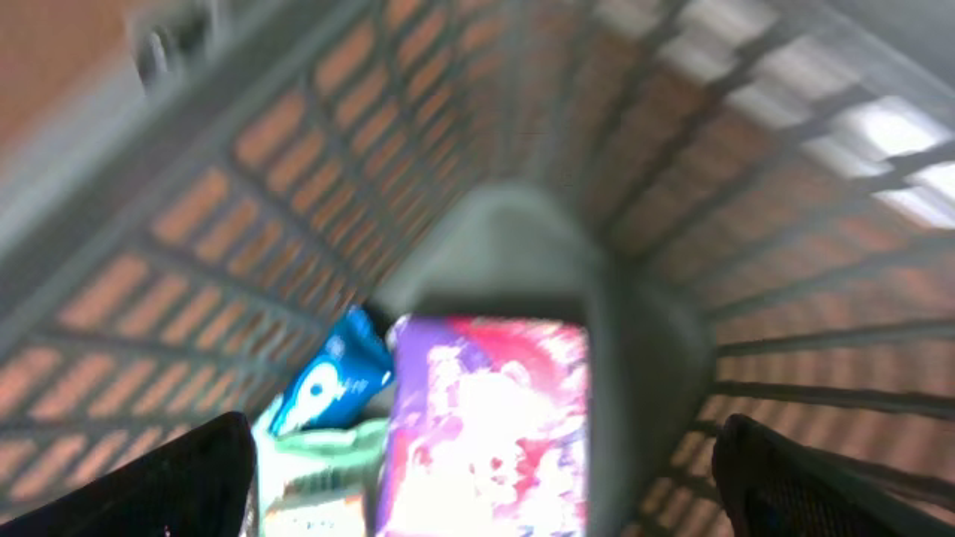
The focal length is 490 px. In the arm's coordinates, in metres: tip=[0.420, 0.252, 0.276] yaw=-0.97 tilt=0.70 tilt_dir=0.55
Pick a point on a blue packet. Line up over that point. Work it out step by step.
Blue packet: pixel (346, 375)
Spot straight below the gripper: (463, 406)
Offset right in the picture ≈ -0.074 m
Offset up in the picture ≈ 0.018 m
Picture right, in the arm's axes = (cos(yaw), sin(yaw)) = (cos(-0.97), sin(-0.97)) = (0.565, -0.825)
Picture up, in the arm's axes = (-sin(yaw), cos(yaw)) = (0.825, 0.565)
Move = offset right × picture right + offset up × picture up = -0.074 × (0.565, -0.825) + 0.018 × (0.825, 0.565) = (-0.027, 0.071) m
New position = tip + move = (0.420, 0.252) + (-0.027, 0.071) = (0.393, 0.323) m
Distance to move = √((-0.027)² + 0.071²) = 0.076 m
Lined up already (within 0.02 m)? 0.076 ≥ 0.02, so no
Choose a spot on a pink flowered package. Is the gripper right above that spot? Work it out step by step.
Pink flowered package: pixel (485, 476)
Spot straight below the gripper: (463, 406)
Offset right in the picture ≈ 0.014 m
Offset up in the picture ≈ -0.038 m
Picture right, in the arm's axes = (cos(yaw), sin(yaw)) = (cos(-0.97), sin(-0.97)) = (0.565, -0.825)
Picture up, in the arm's axes = (-sin(yaw), cos(yaw)) = (0.825, 0.565)
Move = offset right × picture right + offset up × picture up = 0.014 × (0.565, -0.825) + (-0.038) × (0.825, 0.565) = (-0.023, -0.033) m
New position = tip + move = (0.420, 0.252) + (-0.023, -0.033) = (0.397, 0.219) m
Distance to move = √((-0.023)² + (-0.033)²) = 0.040 m
Lined up (within 0.02 m)? 0.040 ≥ 0.02, so no
